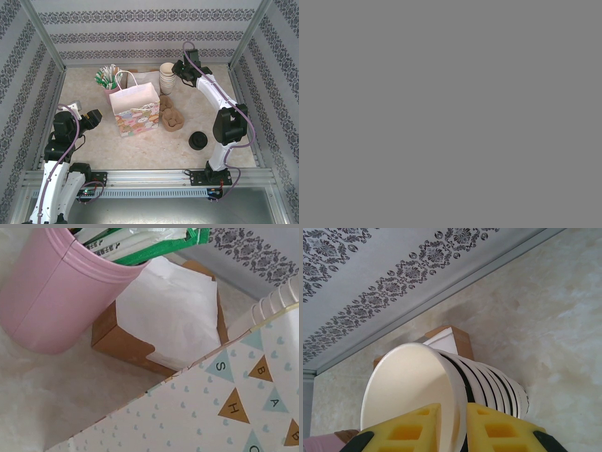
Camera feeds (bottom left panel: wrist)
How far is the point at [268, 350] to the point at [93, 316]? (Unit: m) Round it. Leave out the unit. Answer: 0.22
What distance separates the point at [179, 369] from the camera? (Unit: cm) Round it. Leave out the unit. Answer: 45
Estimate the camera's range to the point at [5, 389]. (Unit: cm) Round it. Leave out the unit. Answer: 32
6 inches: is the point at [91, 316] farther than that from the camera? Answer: yes
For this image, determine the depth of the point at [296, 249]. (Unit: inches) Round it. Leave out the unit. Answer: 29
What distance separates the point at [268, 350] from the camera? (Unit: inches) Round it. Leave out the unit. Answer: 6
